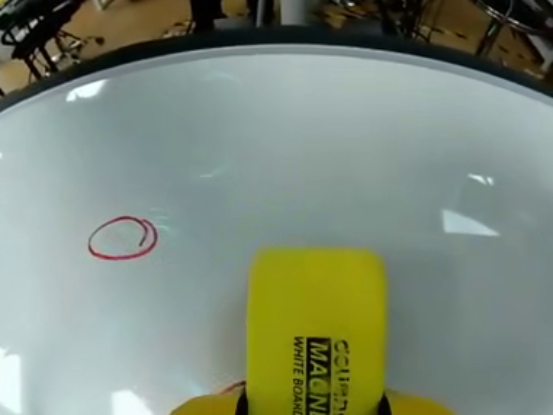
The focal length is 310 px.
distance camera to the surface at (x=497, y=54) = 132.8 centimetres
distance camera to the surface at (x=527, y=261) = 12.4 centimetres
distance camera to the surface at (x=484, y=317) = 11.4 centimetres
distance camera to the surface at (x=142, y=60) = 22.6 centimetres
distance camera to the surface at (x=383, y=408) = 7.6 centimetres
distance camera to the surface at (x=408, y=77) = 18.9 centimetres
